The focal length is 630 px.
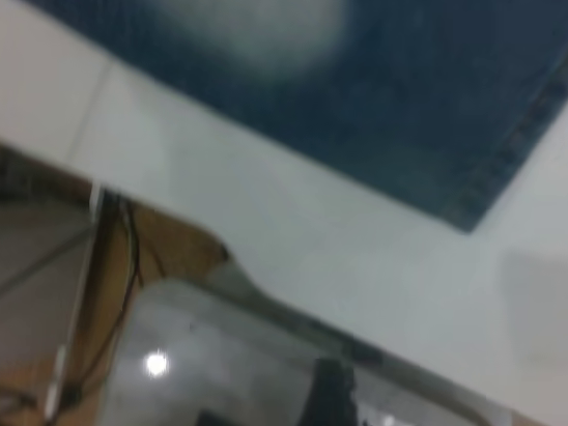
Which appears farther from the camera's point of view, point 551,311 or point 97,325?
point 97,325

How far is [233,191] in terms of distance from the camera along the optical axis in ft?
1.349

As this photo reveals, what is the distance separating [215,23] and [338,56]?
0.087 metres

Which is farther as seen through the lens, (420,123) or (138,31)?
(138,31)

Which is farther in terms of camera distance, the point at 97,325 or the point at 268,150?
the point at 97,325

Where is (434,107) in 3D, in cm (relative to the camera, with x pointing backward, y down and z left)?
(-35.7, -5.9, -8.4)

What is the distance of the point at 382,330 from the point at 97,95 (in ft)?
0.836

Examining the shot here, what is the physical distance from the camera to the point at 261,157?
402mm

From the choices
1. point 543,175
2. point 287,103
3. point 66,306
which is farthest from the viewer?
point 66,306

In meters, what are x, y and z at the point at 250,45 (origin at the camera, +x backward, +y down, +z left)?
(-0.399, -0.105, 0.021)

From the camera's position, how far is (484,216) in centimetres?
35.0

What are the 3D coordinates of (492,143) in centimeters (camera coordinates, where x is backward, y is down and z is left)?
(-34.5, -3.8, -11.3)

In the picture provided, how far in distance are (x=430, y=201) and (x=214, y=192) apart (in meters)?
0.142

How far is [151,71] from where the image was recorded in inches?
16.90

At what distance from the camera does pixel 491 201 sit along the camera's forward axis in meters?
0.348

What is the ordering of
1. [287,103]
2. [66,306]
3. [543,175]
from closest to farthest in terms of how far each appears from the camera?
[543,175] < [287,103] < [66,306]

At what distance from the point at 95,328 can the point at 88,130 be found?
3.833 feet

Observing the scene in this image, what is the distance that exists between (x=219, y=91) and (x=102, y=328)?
123.1cm

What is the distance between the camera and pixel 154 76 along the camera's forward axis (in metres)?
0.429

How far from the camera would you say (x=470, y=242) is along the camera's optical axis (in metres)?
0.354

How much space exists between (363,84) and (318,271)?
0.116 m

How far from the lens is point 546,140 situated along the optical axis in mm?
337

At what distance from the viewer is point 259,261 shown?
16.02 inches
